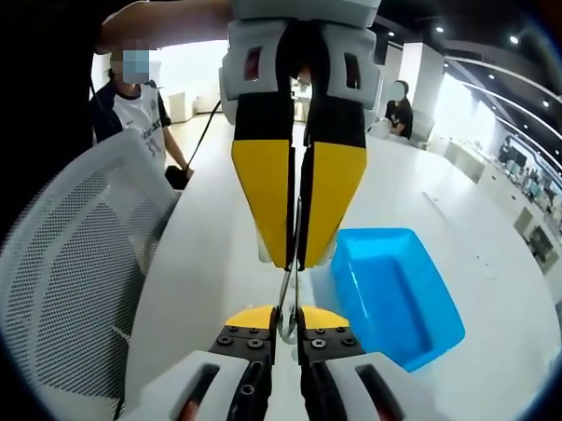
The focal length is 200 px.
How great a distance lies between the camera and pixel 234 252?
243 millimetres

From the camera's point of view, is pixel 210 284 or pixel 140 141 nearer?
pixel 210 284

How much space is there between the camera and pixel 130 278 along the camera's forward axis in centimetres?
19.6

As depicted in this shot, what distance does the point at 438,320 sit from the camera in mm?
144

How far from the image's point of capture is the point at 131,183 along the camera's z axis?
0.233 meters

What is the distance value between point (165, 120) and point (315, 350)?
0.973 meters

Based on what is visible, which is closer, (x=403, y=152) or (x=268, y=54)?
(x=268, y=54)

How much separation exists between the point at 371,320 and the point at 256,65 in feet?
0.783

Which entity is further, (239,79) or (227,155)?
(227,155)

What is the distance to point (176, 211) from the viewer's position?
0.962ft

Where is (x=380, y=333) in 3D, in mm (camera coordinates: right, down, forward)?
(106, 132, 162)

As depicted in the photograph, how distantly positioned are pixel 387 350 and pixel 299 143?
0.565 meters

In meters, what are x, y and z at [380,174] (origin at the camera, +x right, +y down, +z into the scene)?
(0.263, -0.098, 0.471)

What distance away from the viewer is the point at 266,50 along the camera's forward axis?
0.069m

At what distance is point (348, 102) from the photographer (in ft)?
0.224

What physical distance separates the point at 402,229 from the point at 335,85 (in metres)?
0.221

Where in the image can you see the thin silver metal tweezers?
[285,303]

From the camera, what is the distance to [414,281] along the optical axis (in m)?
0.201
